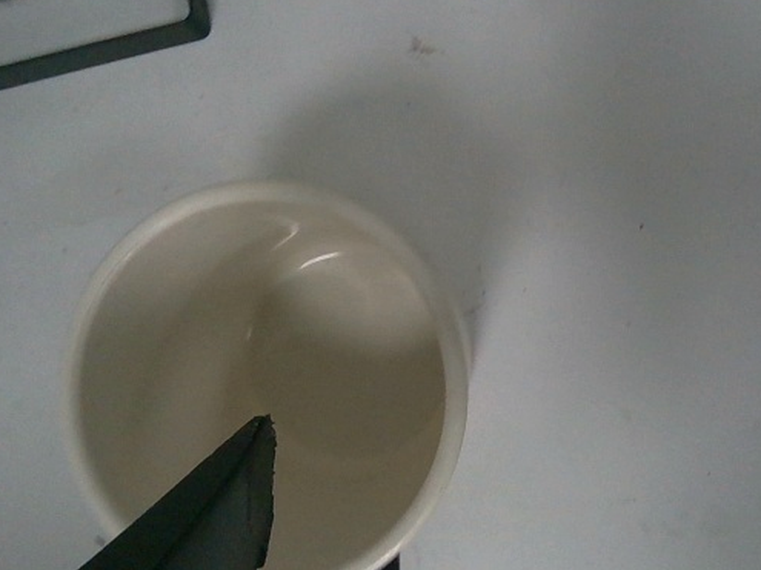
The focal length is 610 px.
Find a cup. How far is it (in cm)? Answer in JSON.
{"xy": [255, 298], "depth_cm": 21.9}
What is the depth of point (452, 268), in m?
0.22
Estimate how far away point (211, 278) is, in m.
0.18
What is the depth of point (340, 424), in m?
0.22
